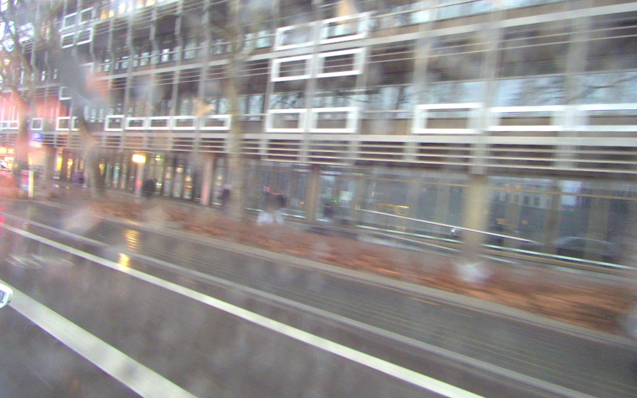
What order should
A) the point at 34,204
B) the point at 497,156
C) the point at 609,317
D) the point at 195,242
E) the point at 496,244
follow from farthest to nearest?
the point at 34,204
the point at 496,244
the point at 497,156
the point at 195,242
the point at 609,317

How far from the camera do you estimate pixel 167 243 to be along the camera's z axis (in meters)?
8.78

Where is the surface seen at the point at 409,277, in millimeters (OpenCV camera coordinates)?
(2032, 1512, 7421)

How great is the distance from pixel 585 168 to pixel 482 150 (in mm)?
3024

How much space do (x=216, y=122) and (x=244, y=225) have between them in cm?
1149

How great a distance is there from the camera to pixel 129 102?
22.7 meters

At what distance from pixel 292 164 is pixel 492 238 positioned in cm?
1034

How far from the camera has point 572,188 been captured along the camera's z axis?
12197 millimetres

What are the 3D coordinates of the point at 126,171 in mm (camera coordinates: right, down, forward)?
(-18053, -3258, 30586)

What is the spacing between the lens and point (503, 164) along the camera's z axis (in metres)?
12.2

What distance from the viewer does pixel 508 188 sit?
12.4m

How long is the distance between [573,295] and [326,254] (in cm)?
526

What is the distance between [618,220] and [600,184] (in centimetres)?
1283

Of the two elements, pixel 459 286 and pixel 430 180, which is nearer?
pixel 459 286

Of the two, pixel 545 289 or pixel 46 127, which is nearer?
pixel 545 289

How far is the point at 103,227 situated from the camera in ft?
33.5

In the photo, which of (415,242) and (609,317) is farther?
(415,242)

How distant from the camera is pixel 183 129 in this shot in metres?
19.7

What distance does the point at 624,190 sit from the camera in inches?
442

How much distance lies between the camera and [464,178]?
44.8 feet

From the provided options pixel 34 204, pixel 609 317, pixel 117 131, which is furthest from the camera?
pixel 117 131

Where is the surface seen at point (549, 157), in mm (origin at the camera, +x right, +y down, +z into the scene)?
(8182, -1722, 11678)

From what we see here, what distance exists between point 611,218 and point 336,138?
19.1 metres
